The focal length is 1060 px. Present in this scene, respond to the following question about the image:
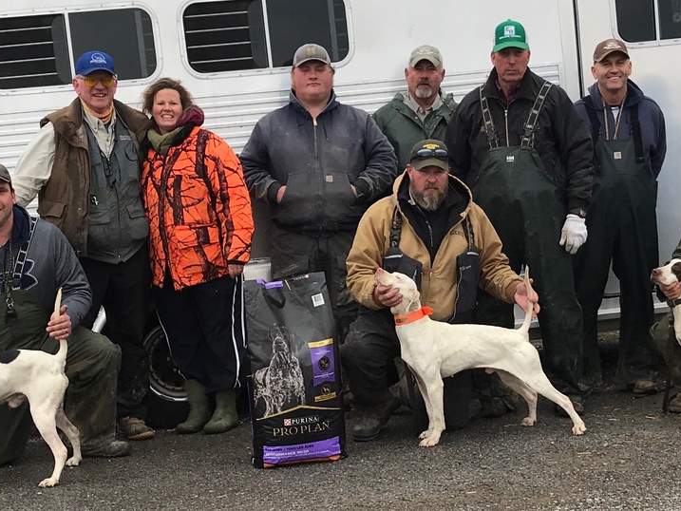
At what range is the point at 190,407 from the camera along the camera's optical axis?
6021 millimetres

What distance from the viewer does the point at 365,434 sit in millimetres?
5309

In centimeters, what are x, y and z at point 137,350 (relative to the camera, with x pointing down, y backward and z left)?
(53, -595, 113)

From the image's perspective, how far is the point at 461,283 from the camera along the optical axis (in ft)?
17.2

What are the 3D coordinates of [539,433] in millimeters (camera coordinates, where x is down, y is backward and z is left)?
(882, -5194, -983)

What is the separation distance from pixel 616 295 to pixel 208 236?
247cm

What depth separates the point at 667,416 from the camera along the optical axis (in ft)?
17.6

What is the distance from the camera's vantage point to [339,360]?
5081mm

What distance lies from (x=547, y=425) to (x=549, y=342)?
473 mm

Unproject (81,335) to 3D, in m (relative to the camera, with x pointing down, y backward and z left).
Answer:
(0.40, -5.36, 1.29)

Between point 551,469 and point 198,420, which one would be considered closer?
point 551,469

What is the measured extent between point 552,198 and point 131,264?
7.32 ft

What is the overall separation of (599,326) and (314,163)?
2.09 meters

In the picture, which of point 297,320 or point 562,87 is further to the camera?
point 562,87

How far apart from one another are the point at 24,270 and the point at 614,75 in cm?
323

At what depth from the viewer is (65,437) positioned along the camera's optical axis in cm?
566

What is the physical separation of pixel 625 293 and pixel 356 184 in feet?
5.44

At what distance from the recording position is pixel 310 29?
6.11 metres

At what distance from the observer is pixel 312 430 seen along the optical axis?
4.94 metres

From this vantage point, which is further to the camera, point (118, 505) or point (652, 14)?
point (652, 14)

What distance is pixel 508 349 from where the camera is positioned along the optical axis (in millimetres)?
5008
